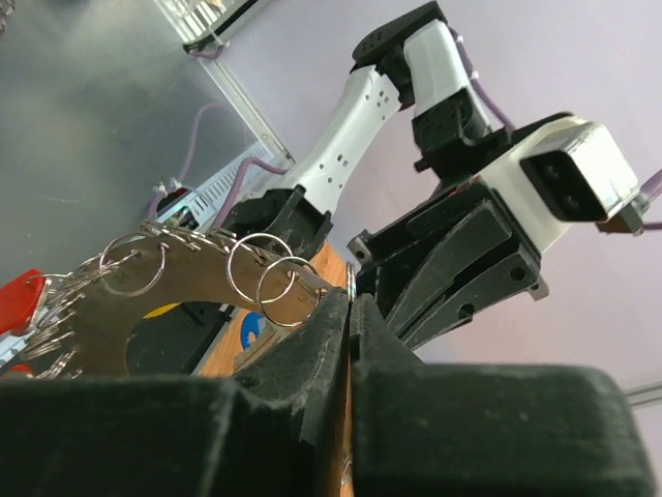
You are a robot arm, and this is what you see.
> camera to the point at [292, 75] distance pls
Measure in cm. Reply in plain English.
Seen from the camera, the point at [292, 75] lies at a depth of 73.4 cm.
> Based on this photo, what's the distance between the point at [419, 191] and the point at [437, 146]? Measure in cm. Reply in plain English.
Straight-line distance, the point at [419, 191] to the point at [437, 146]: 44.7 cm.
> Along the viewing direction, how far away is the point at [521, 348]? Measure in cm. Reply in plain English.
The distance between the lens and the point at [521, 348] is 89.3 cm.
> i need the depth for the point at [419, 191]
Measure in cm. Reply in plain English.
From the viewpoint of this photo, the point at [419, 191] is 78.0 cm away.
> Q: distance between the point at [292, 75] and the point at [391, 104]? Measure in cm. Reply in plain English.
The actual distance between the point at [292, 75] and the point at [391, 104] is close to 25.3 cm.
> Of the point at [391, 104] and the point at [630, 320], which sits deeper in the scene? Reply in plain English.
Comparing the point at [630, 320] and the point at [391, 104], the more distant object is the point at [630, 320].
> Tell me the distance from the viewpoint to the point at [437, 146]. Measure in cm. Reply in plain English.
The point at [437, 146] appears at a camera distance of 34.1 cm.
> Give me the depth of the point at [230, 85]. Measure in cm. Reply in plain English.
The camera is separated from the point at [230, 85] by 74.9 cm.
